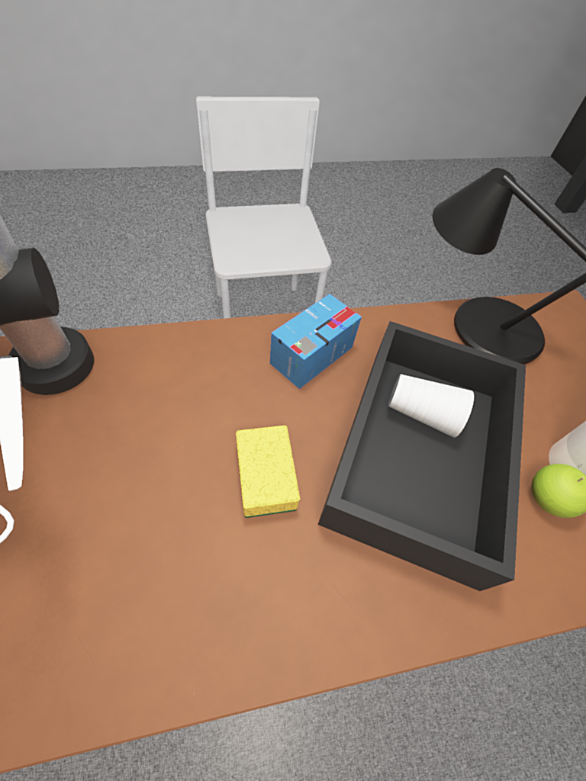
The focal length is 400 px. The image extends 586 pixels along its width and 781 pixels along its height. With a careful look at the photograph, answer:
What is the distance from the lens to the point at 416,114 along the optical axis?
107.20 inches

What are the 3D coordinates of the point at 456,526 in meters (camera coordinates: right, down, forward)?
(0.205, 0.170, 0.501)

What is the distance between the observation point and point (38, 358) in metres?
0.528

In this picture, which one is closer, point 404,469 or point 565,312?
point 404,469

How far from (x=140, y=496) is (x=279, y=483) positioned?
174 millimetres

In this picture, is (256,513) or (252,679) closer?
(252,679)

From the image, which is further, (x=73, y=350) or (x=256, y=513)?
(x=73, y=350)

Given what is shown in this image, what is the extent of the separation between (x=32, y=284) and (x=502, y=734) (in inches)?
60.81

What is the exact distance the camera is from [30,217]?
2242mm

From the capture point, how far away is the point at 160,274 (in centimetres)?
206.4

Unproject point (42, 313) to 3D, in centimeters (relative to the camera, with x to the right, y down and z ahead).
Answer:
(-29.3, -9.1, 46.8)

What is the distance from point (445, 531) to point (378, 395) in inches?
8.23

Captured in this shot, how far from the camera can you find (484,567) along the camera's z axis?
40.7 centimetres

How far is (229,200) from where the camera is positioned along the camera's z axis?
8.172ft

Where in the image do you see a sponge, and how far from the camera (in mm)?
(266, 471), 483 mm

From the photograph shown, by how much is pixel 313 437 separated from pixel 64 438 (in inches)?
13.04

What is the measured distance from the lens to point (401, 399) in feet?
1.789

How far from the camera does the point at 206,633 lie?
1.375ft
